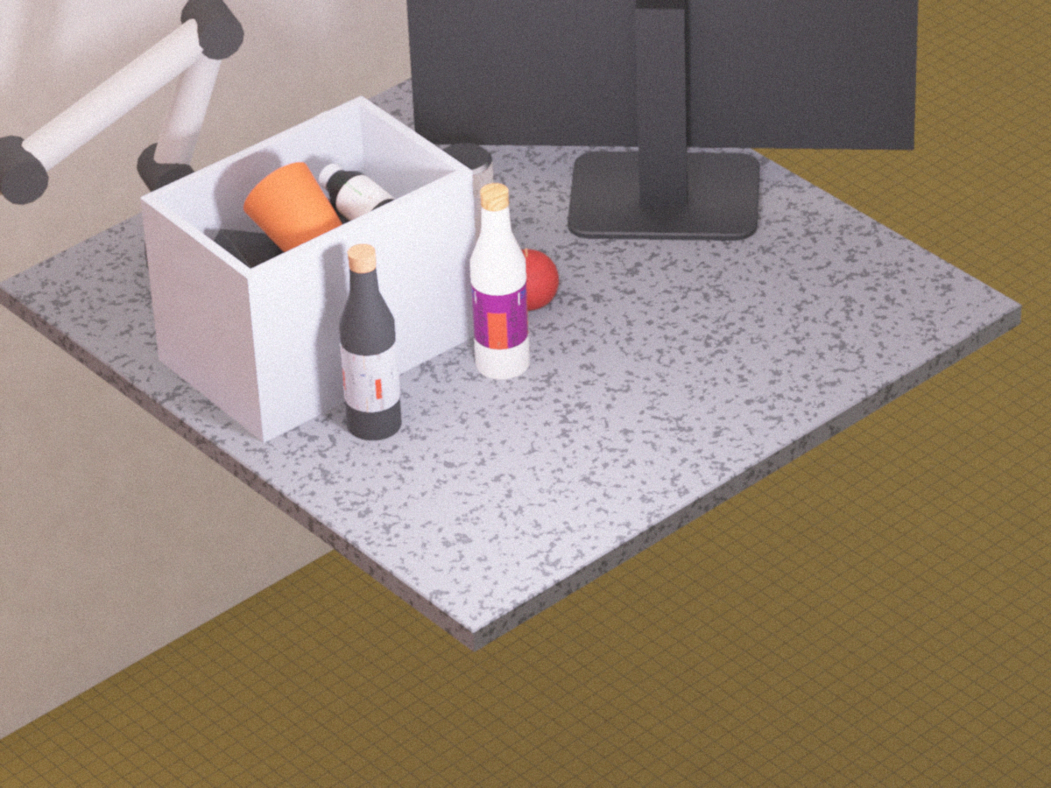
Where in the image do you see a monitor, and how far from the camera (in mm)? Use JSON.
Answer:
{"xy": [665, 95], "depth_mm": 4526}

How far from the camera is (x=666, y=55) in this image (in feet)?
14.738

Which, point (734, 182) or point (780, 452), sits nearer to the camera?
point (780, 452)

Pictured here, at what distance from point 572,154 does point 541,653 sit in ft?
2.951

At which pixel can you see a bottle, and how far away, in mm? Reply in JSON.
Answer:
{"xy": [369, 352], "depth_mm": 4231}

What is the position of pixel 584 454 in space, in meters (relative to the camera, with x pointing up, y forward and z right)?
(-0.065, 4.272, 0.064)

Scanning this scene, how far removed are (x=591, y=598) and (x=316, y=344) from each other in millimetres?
1250

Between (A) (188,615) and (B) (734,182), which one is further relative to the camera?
(A) (188,615)

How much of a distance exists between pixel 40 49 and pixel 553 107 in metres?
0.648

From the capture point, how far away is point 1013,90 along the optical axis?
6.417 metres

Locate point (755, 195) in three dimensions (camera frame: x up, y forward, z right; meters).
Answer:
(0.231, 4.631, 0.268)

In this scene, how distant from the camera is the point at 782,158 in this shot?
628.5 centimetres

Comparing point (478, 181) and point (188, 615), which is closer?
point (478, 181)

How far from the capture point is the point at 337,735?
5.249 m

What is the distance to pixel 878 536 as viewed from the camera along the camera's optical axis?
553.6cm

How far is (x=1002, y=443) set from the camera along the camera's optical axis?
569.1 centimetres

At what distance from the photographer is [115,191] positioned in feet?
16.258

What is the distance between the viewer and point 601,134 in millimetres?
4596

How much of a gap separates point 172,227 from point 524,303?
1.292 ft
